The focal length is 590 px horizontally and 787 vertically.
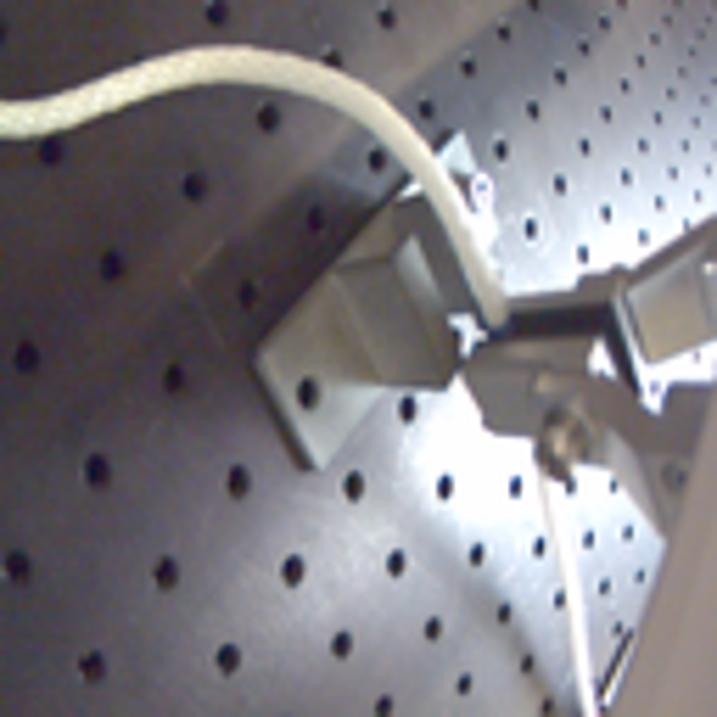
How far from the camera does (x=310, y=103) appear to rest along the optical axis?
5.89 inches

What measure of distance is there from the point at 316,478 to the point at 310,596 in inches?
0.95

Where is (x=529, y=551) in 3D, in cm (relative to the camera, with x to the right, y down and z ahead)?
(6.0, 5.2, 20.5)

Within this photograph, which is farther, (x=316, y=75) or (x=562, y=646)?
(x=562, y=646)

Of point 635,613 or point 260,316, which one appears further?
point 635,613

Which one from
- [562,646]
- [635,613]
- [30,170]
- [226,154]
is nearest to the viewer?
[30,170]

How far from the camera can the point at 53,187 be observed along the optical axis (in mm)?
113

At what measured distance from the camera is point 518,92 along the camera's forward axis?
0.197m

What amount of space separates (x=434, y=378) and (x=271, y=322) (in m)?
0.041

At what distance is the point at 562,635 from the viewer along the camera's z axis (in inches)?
8.64

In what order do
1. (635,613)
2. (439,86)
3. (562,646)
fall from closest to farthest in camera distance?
(439,86), (562,646), (635,613)

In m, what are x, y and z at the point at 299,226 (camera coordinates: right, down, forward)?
(-0.016, -0.026, 0.149)

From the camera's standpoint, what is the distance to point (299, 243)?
0.489 feet

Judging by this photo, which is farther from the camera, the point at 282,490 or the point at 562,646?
the point at 562,646

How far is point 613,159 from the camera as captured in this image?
0.235 m

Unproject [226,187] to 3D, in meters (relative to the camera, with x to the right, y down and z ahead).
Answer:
(-0.033, -0.032, 0.137)

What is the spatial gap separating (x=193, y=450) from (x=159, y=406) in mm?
12

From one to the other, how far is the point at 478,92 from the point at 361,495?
0.346ft

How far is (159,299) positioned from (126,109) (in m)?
0.034

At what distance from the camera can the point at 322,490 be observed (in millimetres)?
154

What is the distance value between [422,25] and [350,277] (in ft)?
0.235

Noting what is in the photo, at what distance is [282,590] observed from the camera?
148 millimetres

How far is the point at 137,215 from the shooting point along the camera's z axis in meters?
0.125
